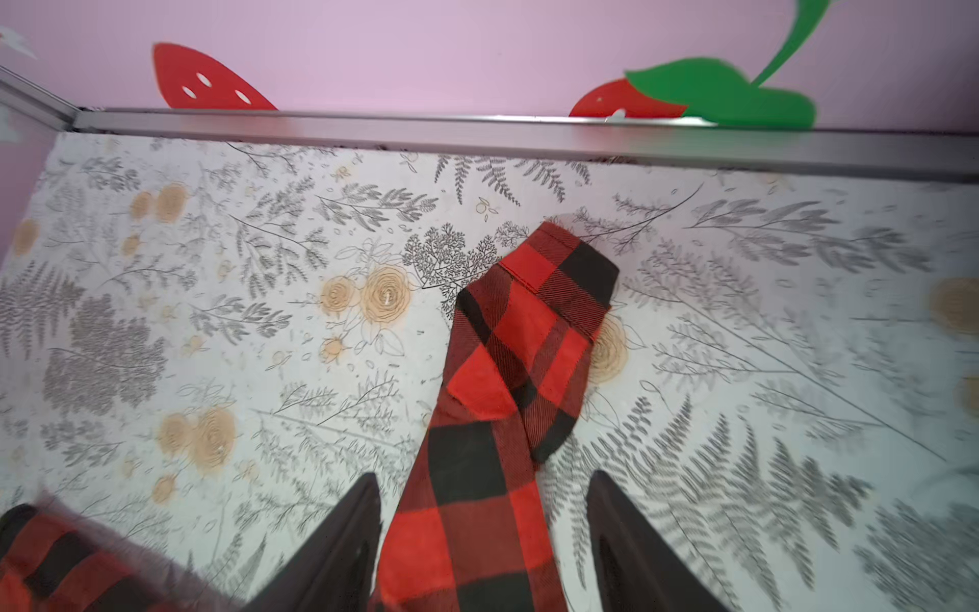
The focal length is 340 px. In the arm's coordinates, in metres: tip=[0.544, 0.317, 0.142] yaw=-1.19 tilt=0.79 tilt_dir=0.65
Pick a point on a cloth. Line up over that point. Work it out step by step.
Cloth: pixel (467, 555)
Spot straight below the gripper: (526, 452)
Error right in the picture ≈ -0.030 m
Error up in the picture ≈ -0.044 m
Picture right, in the arm's axes = (cos(yaw), sin(yaw)) = (cos(-1.19), sin(-1.19)) = (0.372, -0.928)
Picture up, in the arm's axes = (-sin(yaw), cos(yaw)) = (0.928, 0.372)
Move = error right × picture right + error up × picture up = -0.030 × (0.372, -0.928) + (-0.044) × (0.928, 0.372) = (-0.052, 0.011) m
Goal = tip + move = (0.544, 0.317) + (-0.052, 0.011) = (0.492, 0.328) m
Length of the move = √((-0.052)² + 0.011²) = 0.053 m
Lined up to begin with (within 0.02 m)? 0.053 ≥ 0.02, so no
